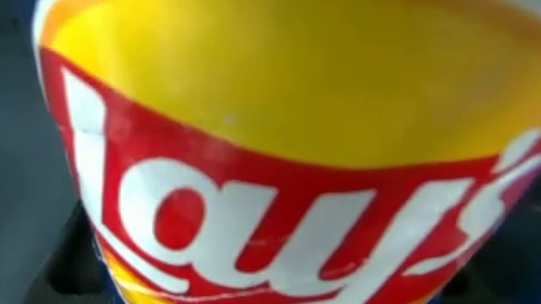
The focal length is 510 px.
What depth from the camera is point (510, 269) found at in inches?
12.51

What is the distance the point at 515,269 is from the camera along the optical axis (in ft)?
1.036

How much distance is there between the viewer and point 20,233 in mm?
304

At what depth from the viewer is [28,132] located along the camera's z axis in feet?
1.196

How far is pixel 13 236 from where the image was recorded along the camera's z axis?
0.302 metres
